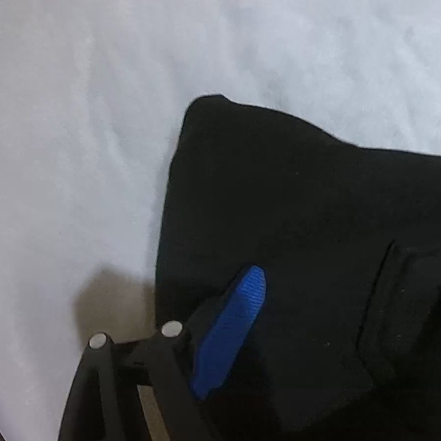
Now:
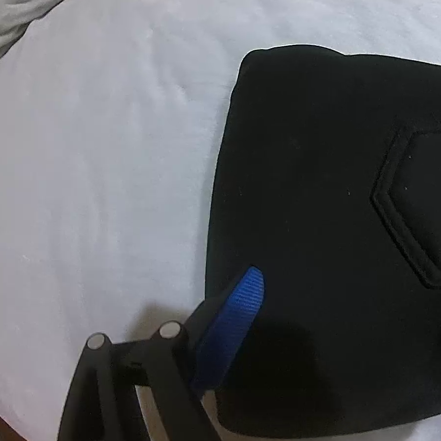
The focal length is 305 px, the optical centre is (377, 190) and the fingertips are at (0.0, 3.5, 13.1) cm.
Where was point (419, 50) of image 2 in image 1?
[411, 93]
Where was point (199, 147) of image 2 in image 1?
[135, 235]
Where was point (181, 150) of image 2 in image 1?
[113, 233]
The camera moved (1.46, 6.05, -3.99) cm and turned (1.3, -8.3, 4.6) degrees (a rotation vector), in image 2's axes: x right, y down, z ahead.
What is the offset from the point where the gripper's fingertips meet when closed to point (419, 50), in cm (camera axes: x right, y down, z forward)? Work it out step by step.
Same point in image 1: (411, 93)
Lens distortion: too large to triangulate
Depth by eye ≈ 27.6 cm
Right of the camera ≈ 4.2 cm
Down from the camera ≈ -13.8 cm
Offset = (right, down, depth) − fingertips = (4.2, -13.8, 27.6) − (0.0, 3.5, 13.1) = (4.2, -17.3, 14.5) cm
Between the fingers? no
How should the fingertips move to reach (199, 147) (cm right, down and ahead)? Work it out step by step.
Same point in image 1: (135, 235)
Lens distortion: too large to triangulate
Depth by eye ≈ 17.4 cm
Right of the camera ≈ -11.7 cm
Down from the camera ≈ -2.8 cm
Offset = (right, down, depth) − fingertips = (-11.7, -2.8, 17.4) − (0.0, 3.5, 13.1) = (-11.7, -6.3, 4.3) cm
Between the fingers? no
